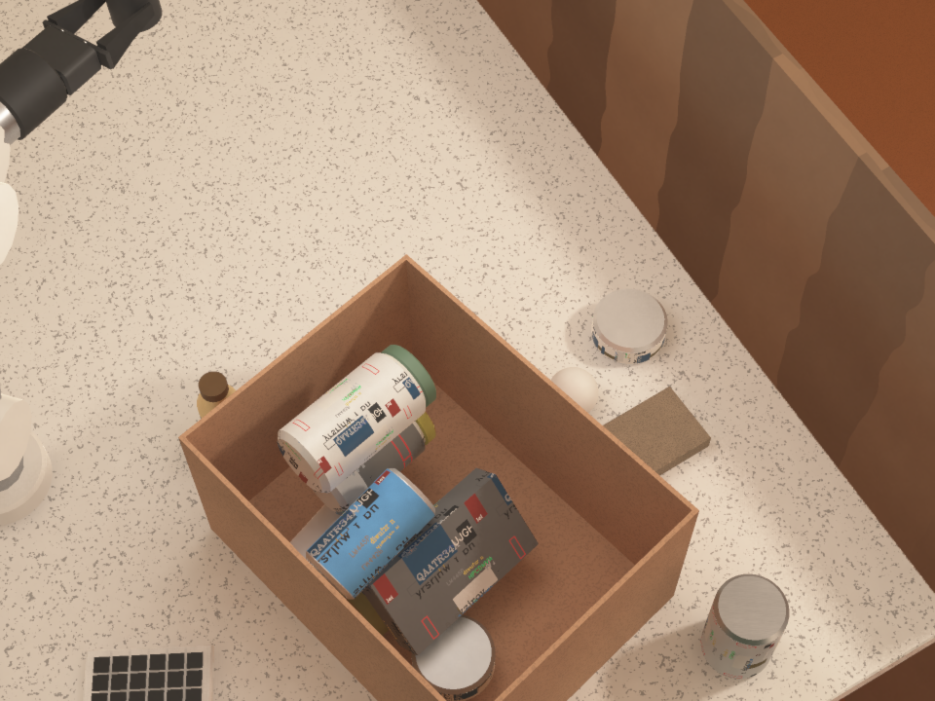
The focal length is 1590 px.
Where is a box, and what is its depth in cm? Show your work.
Pixel: (660, 431)
Edge pixels: (640, 404), (676, 464)
Size in pixels = √((676 − 640)² + (464 − 404)²) = 70 px
True size ≈ 8.1 cm
Distance = focal length × true size / size in pixels = 1590 × 8.1 / 70 = 184.0 cm
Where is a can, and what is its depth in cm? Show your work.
Pixel: (459, 660)
Edge pixels: (440, 635), (482, 690)
Size in pixels = √((482 − 440)² + (690 − 635)²) = 69 px
True size ≈ 7.0 cm
Distance = focal length × true size / size in pixels = 1590 × 7.0 / 69 = 161.3 cm
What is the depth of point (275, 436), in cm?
166.9
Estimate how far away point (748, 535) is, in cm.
170.8
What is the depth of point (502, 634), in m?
1.65
